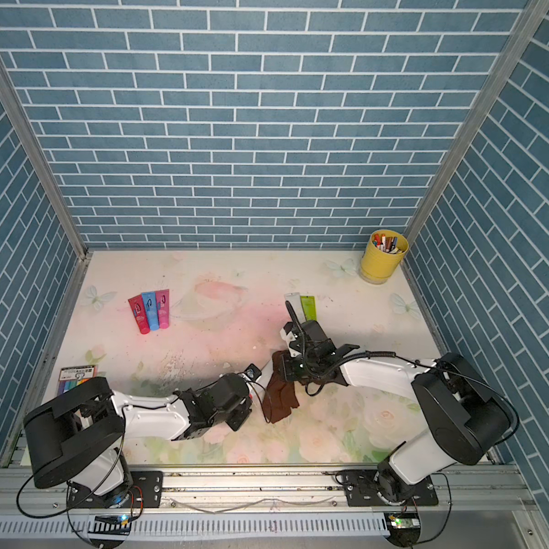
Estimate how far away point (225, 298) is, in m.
1.102
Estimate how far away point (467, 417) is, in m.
0.469
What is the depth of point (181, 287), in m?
1.124
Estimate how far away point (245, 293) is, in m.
1.114
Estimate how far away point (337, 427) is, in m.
0.844
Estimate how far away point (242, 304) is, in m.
1.087
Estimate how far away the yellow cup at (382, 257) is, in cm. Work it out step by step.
Real size: about 11.7 cm
Opposite edges: (363, 251), (400, 263)
Size in the image = sqrt((400 - 363)^2 + (263 - 251)^2) = 39 px
Focal length: about 340 px
Distance = focal length * real size / size in the image = 340 * 11.7 / 39 = 102.0 cm
